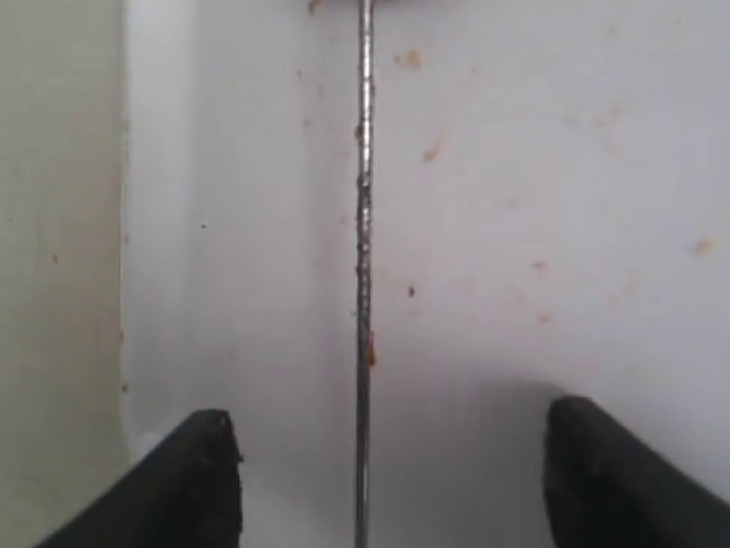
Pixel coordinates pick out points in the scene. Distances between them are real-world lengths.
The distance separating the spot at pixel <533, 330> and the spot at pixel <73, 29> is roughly 17.7 cm.
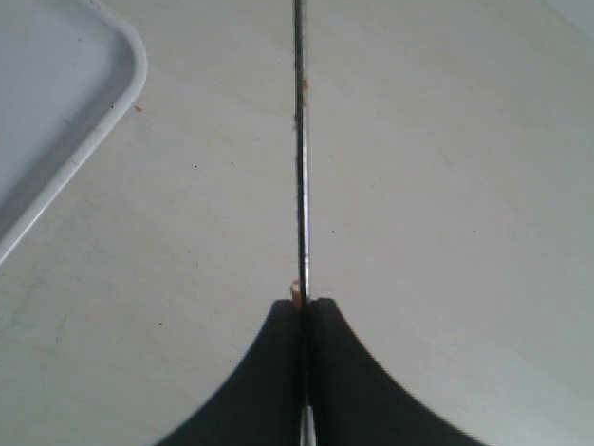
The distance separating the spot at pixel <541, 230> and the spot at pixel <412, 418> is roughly 31.4 cm.
